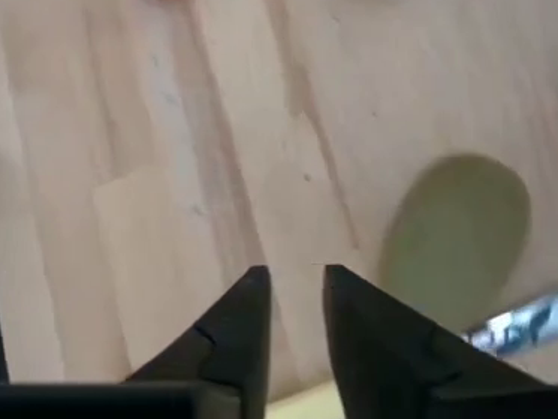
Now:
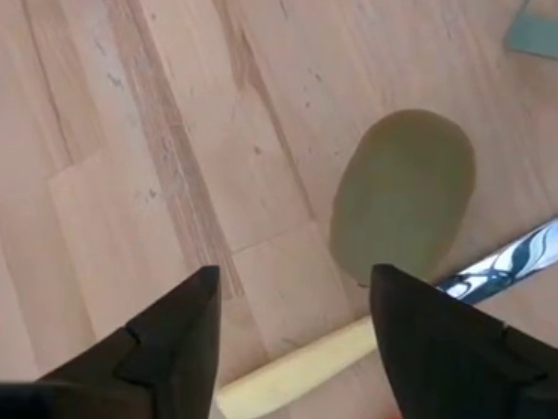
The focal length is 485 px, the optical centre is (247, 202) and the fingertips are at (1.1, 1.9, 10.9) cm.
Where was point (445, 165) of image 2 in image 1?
[498, 209]
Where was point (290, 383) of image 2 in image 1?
[319, 415]
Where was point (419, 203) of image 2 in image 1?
[473, 245]
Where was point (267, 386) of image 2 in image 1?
[297, 415]
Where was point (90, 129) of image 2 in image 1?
[140, 143]
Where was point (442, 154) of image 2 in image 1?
[496, 199]
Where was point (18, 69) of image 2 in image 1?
[75, 80]
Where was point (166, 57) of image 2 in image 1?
[222, 81]
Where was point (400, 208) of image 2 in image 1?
[453, 248]
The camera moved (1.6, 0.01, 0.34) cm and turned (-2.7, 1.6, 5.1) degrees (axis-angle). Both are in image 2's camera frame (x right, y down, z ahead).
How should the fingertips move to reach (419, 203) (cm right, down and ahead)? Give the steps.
Match in image 1: (473, 245)
Lens distortion: small
Corrected for the turn = (473, 245) rotated by (2.7, -1.6, -5.1) degrees = (458, 202)
Shift in x = 458 - 419 = 39 px
Pixels from centre = 458 - 247 = 211 px
Depth = (focal length × move right - pixels from centre × move ahead) / shift = (485 × 1.6 - 211 × 0.34) / 39 = (776 - 71.74) / 39 = 704.26 / 39 = 18.1 cm
Right of the camera = (x - centre x) × depth / focal length = (419 - 247) × 18.1 / 485 = 6.4 cm
Down from the camera = (y - centre y) × depth / focal length = (203 - 202) × 18.1 / 485 = 0.0 cm
From the fingertips = (right, down, depth) - fingertips = (6.4, 0.0, 18.1) - (1.1, 1.9, 10.9) = (5.3, -1.9, 7.2) cm
Would the fingertips close on that exact spot? no
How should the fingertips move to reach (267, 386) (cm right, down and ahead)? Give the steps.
Match in image 1: (297, 415)
Lens distortion: small
Corrected for the turn = (297, 415) rotated by (2.7, -1.6, -5.1) degrees = (300, 383)
Shift in x = 300 - 267 = 33 px
Pixels from centre = 300 - 247 = 53 px
Depth = (focal length × move right - pixels from centre × move ahead) / shift = (485 × 1.6 - 53 × 0.34) / 33 = (776 - 18.02) / 33 = 757.98 / 33 = 23.0 cm
Right of the camera = (x - centre x) × depth / focal length = (267 - 247) × 23.0 / 485 = 0.9 cm
Down from the camera = (y - centre y) × depth / focal length = (386 - 202) × 23.0 / 485 = 8.7 cm
From the fingertips = (right, down, depth) - fingertips = (0.9, 8.7, 23.0) - (1.1, 1.9, 10.9) = (-0.2, 6.8, 12.1) cm
Would the fingertips close on that exact spot? no
